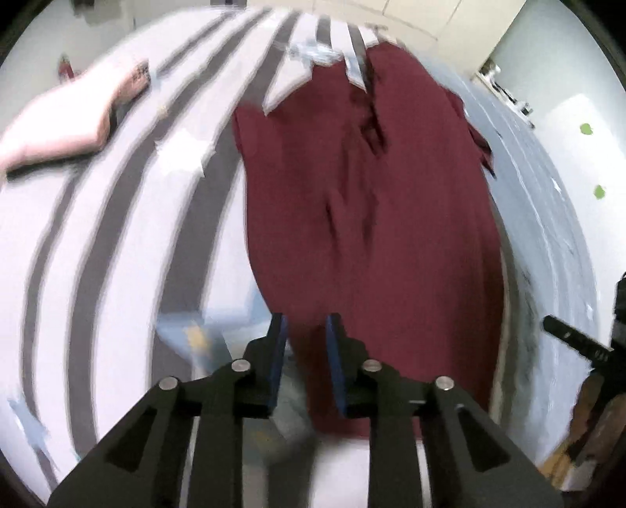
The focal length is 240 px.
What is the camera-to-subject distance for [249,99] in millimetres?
270

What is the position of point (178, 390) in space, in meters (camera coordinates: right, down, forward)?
(-0.045, 0.046, 0.064)

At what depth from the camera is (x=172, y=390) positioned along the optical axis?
0.063 m

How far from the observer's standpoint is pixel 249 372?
0.248 ft

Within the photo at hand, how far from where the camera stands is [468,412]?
52mm

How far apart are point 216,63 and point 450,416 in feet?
1.676

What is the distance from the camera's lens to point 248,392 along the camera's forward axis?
0.070 metres

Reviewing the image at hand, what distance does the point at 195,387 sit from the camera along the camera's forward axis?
0.070 meters

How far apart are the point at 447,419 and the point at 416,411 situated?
0.65 inches

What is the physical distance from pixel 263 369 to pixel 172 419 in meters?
0.039

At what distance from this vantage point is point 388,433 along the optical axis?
0.159 ft

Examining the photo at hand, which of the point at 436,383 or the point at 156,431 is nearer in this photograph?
the point at 156,431

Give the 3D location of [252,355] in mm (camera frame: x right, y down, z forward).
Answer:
(-23, 40, 90)

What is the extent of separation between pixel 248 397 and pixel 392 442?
48 millimetres

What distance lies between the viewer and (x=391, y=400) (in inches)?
2.41

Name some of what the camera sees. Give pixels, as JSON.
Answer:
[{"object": "bed cover", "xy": [117, 242]}]
